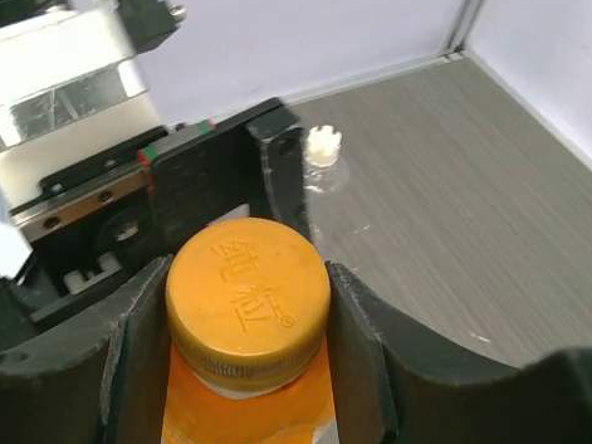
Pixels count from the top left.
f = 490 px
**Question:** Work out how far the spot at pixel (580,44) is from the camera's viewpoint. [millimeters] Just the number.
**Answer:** 746

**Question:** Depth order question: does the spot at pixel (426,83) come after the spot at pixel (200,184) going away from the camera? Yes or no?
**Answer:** Yes.

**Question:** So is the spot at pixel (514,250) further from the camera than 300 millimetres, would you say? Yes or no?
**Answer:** Yes.

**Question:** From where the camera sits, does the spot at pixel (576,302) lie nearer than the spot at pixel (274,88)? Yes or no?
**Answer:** Yes.

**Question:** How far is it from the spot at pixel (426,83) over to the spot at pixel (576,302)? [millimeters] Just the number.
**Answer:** 411

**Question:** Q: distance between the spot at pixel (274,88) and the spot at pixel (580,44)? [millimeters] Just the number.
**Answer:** 463

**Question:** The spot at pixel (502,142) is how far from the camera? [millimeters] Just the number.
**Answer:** 768

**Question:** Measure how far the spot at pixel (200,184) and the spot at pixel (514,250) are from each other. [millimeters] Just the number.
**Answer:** 566

